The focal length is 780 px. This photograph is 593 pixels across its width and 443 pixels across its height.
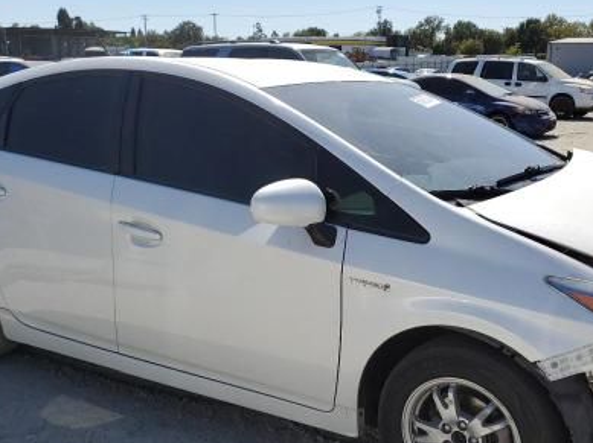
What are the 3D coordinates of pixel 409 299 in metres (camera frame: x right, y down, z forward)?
(0.40, 0.28, 2.76)

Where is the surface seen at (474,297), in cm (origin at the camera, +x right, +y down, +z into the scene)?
(61, 26, 264)

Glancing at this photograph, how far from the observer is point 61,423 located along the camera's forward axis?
3783 millimetres

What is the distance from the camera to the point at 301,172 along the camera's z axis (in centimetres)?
312

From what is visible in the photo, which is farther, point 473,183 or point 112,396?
point 112,396

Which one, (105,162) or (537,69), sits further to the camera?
(537,69)

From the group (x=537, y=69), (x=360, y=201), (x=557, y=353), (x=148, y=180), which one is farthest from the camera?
(x=537, y=69)

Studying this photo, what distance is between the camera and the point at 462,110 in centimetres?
417

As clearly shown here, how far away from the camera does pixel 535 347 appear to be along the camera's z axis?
2.53 metres

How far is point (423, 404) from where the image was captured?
2892mm

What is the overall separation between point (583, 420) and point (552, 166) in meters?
1.55

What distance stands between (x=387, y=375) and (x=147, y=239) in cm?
121

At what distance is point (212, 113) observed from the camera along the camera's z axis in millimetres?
3445

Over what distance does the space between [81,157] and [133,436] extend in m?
1.33

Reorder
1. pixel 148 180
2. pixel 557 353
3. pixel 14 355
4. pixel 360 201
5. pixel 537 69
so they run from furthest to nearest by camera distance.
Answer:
pixel 537 69
pixel 14 355
pixel 148 180
pixel 360 201
pixel 557 353

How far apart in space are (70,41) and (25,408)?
59369 millimetres

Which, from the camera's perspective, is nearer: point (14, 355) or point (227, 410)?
point (227, 410)

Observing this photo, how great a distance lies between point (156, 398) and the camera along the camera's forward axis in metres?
4.05

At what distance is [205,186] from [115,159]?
1.85ft

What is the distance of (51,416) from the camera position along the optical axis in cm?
386

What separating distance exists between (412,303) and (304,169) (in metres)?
0.73

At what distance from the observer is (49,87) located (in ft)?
13.4

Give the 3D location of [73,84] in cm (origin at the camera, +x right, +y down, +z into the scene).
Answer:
(-109, -67, 399)
